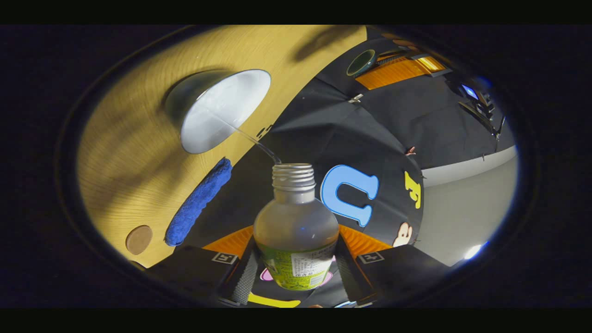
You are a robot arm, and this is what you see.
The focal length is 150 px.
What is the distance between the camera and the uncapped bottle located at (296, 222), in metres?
Roughly 0.083 m.
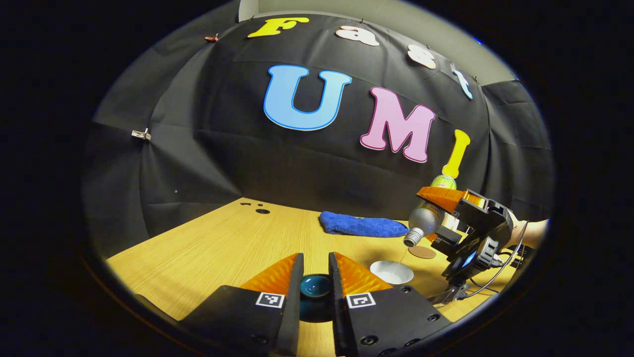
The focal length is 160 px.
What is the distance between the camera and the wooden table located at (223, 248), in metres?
Roughly 0.259 m.
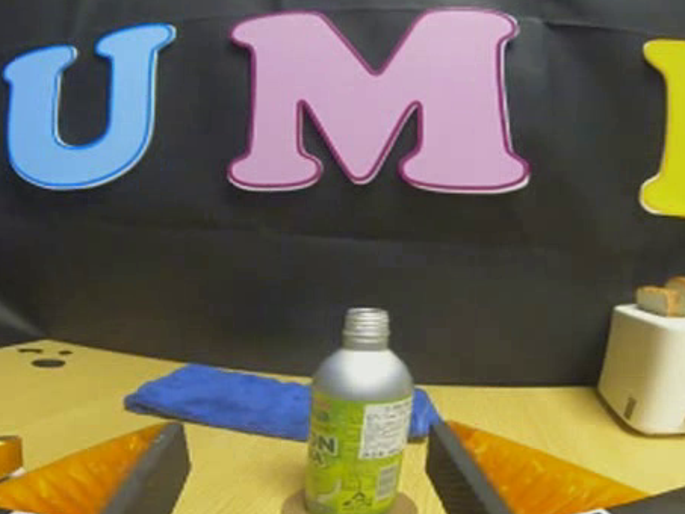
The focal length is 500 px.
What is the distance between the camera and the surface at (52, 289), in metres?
Roughly 0.670 m.
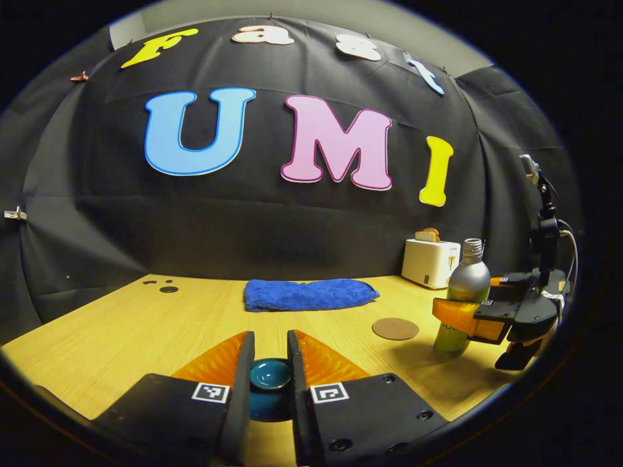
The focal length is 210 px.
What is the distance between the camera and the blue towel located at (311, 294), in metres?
Roughly 0.482 m.
